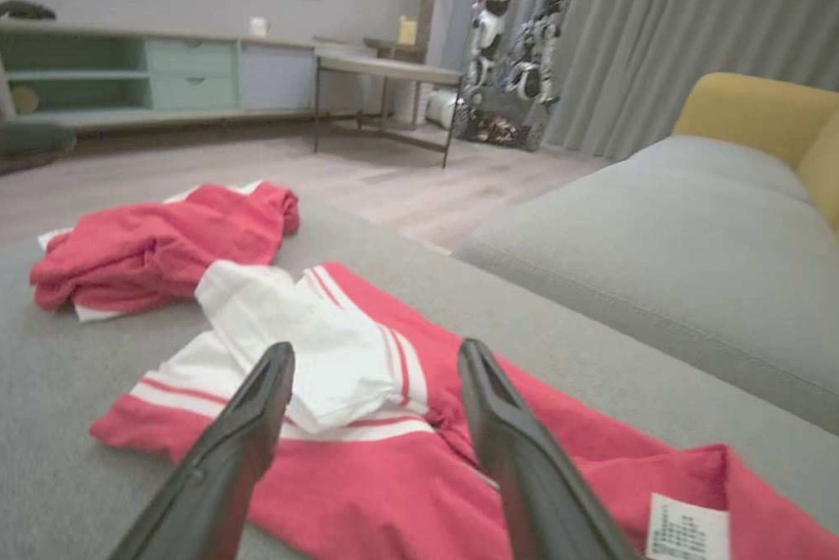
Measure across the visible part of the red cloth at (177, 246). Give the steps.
True span ≈ 22.9 cm
Edge pixels: (31, 284), (298, 216)
Span in the image = √((298 - 31)² + (284 - 216)²) = 276 px
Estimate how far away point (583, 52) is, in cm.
301.3
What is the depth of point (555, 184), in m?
2.25
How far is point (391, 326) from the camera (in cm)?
27.3
